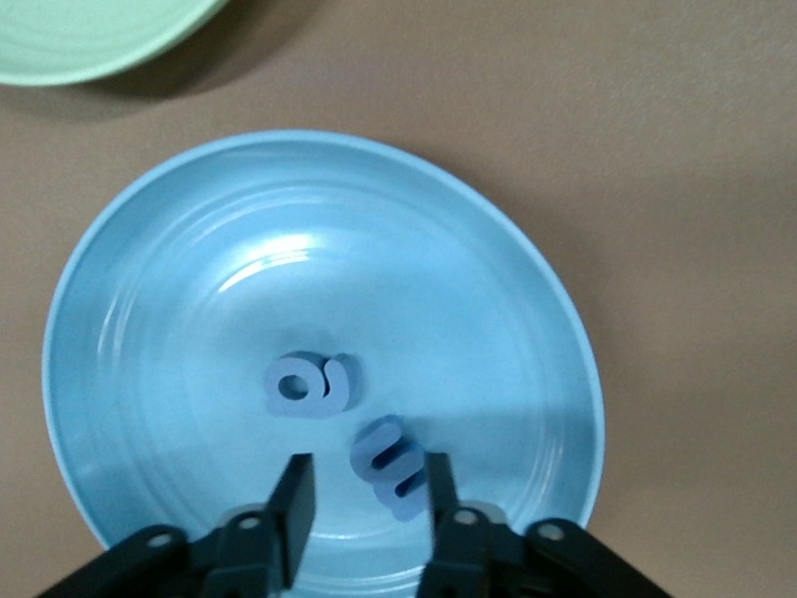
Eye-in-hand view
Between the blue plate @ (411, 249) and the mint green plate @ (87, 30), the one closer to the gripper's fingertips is the blue plate.
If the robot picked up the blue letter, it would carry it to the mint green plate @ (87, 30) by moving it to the left in the frame.
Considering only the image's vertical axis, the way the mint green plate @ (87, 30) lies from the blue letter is up.
